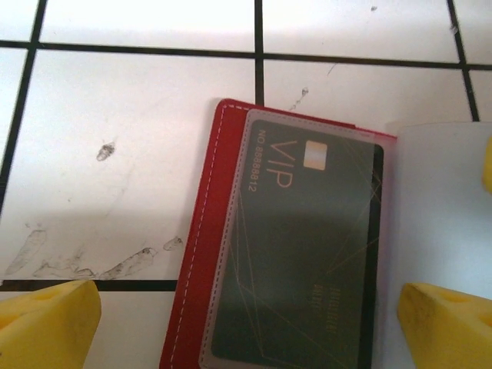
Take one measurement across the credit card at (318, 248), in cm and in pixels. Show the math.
True size ~ 5.6 cm
Endpoints: (226, 242), (377, 252)
Size in pixels = sqrt((377 - 226)**2 + (252 - 242)**2) = 151 px
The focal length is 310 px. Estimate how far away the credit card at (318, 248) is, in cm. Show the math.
Depth = focal length * true size / size in pixels = 310 * 5.6 / 151 = 11.5 cm
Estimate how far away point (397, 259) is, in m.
0.11
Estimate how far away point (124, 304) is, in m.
0.11
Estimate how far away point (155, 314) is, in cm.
10.7
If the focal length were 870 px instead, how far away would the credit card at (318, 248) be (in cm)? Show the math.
Depth = focal length * true size / size in pixels = 870 * 5.6 / 151 = 32.3 cm
